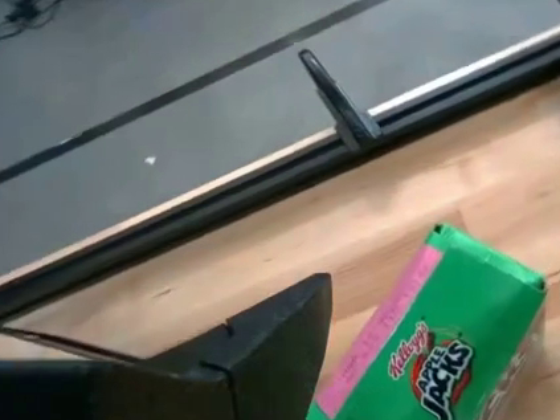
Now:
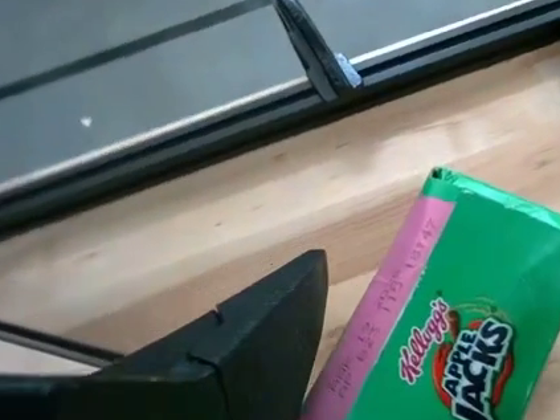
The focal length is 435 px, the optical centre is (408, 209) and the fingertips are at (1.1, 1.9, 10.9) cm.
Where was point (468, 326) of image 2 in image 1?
[440, 344]
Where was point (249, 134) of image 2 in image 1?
[289, 182]
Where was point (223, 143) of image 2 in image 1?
[268, 192]
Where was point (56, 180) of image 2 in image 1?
[135, 232]
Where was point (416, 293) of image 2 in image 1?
[407, 316]
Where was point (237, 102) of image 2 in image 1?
[277, 155]
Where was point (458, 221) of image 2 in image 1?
[444, 268]
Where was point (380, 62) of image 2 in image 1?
[397, 113]
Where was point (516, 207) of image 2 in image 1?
[489, 260]
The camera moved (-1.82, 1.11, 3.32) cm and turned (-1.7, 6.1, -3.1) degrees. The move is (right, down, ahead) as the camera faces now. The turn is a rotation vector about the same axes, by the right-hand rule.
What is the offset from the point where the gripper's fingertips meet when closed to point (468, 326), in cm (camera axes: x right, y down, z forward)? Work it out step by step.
In image 1: (440, 344)
Lens distortion: small
Corrected for the turn = (440, 344) rotated by (1.7, -6.1, 3.1) degrees = (387, 330)
Shift in x = 387 - 468 = -81 px
Pixels from centre = 387 - 408 = -21 px
Depth = (focal length × move right - pixels from centre × move ahead) / shift = (435 × (-1.82) - (-21) × 3.32) / (-81) = (-791.7 - (-69.72)) / (-81) = -721.98 / (-81) = 8.9 cm
Right of the camera = (x - centre x) × depth / focal length = (468 - 408) × 8.9 / 435 = 1.2 cm
Down from the camera = (y - centre y) × depth / focal length = (326 - 209) × 8.9 / 435 = 2.4 cm
From the fingertips = (right, down, depth) - fingertips = (1.2, 2.4, 8.9) - (1.1, 1.9, 10.9) = (0.1, 0.5, -2.0) cm
Would closing now pinch that exact spot? yes
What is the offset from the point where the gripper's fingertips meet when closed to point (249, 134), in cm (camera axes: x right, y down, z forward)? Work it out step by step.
In image 1: (289, 182)
Lens distortion: small
Corrected for the turn = (289, 182) rotated by (1.7, -6.1, 3.1) degrees = (239, 160)
Shift in y = 160 - 134 = 26 px
Pixels from centre = 160 - 209 = -49 px
Depth = (focal length × move down - pixels from centre × move ahead) / shift = (435 × 1.11 - (-49) × 3.32) / 26 = (482.85 - (-162.68)) / 26 = 645.53 / 26 = 24.8 cm
Right of the camera = (x - centre x) × depth / focal length = (249 - 408) × 24.8 / 435 = -9.1 cm
Down from the camera = (y - centre y) × depth / focal length = (134 - 209) × 24.8 / 435 = -4.3 cm
From the fingertips = (right, down, depth) - fingertips = (-9.1, -4.3, 24.8) - (1.1, 1.9, 10.9) = (-10.2, -6.2, 13.9) cm
Would closing now pinch that exact spot? no
